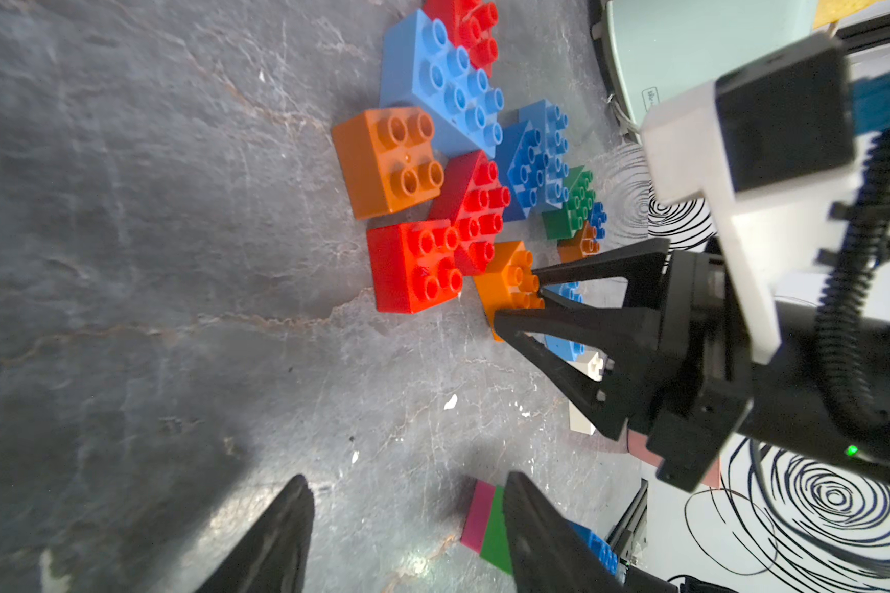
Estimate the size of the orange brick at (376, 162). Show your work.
Physical size ≈ 3.6 cm
Edge pixels: (342, 172), (431, 147)
Size in pixels = √((431 - 342)² + (172 - 147)²) = 92 px
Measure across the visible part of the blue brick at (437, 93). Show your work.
Physical size ≈ 7.0 cm
Edge pixels: (385, 34), (493, 157)
Size in pixels = √((493 - 385)² + (157 - 34)²) = 164 px
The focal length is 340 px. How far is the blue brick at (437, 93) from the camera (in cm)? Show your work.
Depth = focal length · physical size / size in pixels = 340 · 7.0 / 164 = 14.5 cm
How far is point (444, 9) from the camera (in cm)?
15.1
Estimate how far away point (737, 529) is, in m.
0.57
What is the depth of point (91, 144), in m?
0.08
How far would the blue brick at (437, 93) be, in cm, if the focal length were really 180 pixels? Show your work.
Depth = focal length · physical size / size in pixels = 180 · 7.0 / 164 = 7.7 cm
